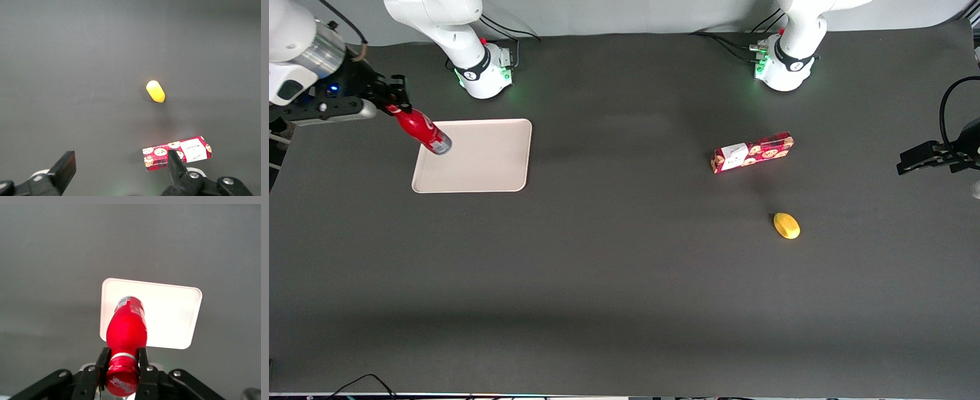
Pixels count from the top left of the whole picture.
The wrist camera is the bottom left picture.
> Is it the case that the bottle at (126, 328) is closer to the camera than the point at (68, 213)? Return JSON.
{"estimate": true}
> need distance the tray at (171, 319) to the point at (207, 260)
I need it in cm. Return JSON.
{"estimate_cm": 25.2}
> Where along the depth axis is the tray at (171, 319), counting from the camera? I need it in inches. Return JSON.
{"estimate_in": 24.6}
